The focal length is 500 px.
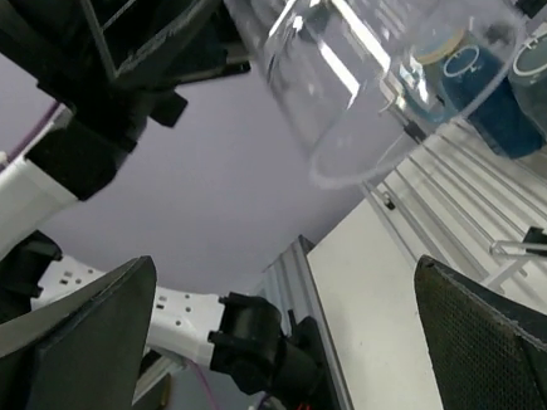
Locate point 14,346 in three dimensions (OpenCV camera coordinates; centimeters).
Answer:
(-4.2, 2.3, 8.1)

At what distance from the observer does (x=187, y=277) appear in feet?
2.809

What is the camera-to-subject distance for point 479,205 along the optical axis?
0.563 m

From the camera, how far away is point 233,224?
32.10 inches

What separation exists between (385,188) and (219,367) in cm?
36.2

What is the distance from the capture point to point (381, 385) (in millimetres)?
519

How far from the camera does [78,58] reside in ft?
1.028

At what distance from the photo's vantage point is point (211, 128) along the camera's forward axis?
735mm

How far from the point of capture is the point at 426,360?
1.615 ft

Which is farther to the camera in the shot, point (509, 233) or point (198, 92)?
point (198, 92)

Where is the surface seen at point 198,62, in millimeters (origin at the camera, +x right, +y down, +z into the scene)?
(-36, -69, 240)

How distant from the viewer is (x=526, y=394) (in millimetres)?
80

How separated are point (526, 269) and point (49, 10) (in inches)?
17.62

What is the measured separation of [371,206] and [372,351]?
24.9cm

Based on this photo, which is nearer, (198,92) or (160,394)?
(198,92)

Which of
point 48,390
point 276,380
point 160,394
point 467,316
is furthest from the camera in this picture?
point 160,394

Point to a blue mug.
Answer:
(491, 102)

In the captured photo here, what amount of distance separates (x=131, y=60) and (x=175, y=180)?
1.865 feet
